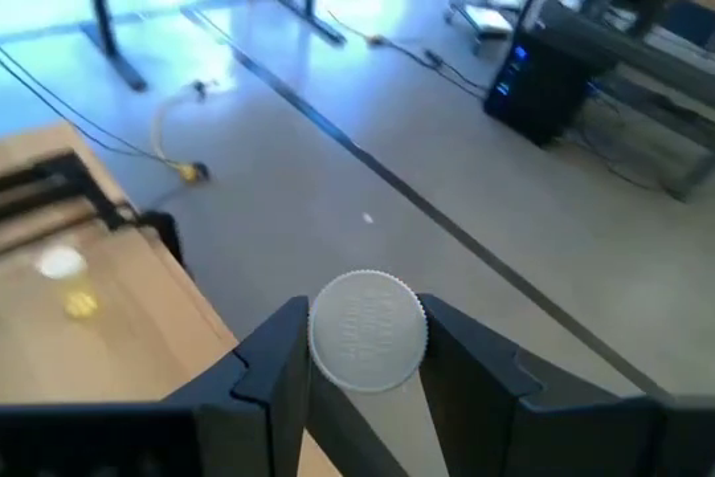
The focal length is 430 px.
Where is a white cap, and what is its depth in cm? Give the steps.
Position in the image: (366, 316)
Opposite edges: (368, 270), (368, 391)
Size in the image = 391 - 270 = 121 px
Actual size ≈ 2.6 cm
Distance = focal length · actual size / size in the image = 430 · 2.6 / 121 = 9.2 cm
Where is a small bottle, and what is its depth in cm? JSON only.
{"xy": [62, 265], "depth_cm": 29.2}
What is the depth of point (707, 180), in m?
2.52
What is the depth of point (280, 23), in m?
2.96
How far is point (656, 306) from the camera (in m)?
1.82
